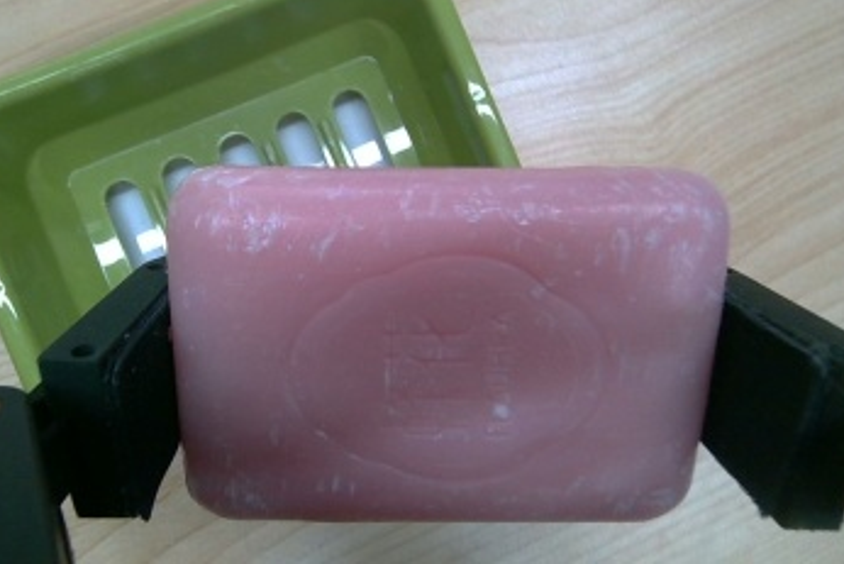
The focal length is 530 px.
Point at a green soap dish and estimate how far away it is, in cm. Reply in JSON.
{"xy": [84, 130], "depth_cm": 14.2}
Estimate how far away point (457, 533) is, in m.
0.163
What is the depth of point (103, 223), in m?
0.149
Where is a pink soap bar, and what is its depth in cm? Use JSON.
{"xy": [447, 323], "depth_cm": 6.9}
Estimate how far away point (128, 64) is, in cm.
12.6
